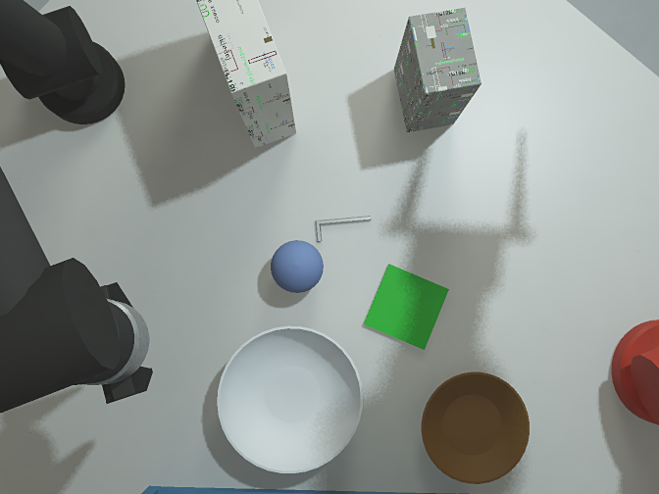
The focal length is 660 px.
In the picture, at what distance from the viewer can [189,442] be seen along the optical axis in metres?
0.85

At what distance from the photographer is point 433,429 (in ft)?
2.75

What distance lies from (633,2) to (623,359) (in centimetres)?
129.1

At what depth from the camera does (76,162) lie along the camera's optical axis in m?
0.88

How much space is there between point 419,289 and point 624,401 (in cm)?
30.5

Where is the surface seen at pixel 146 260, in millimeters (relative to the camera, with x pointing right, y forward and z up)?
(-237, 868, -17)

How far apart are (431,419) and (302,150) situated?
1.286ft

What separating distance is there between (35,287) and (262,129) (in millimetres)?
440

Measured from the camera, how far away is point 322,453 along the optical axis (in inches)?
32.02

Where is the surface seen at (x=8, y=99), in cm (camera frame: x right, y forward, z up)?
(-42.1, 88.7, 19.4)

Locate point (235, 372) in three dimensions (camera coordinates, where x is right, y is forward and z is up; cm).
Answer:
(-11.6, 82.7, -15.7)

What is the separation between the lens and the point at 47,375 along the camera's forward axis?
0.42 m

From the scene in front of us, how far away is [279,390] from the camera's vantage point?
84.9 cm

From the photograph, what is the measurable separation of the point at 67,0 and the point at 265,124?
344 mm

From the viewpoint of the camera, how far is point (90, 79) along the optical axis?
2.719ft

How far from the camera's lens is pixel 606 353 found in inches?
33.86

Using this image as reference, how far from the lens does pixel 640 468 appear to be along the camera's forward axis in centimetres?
84.6
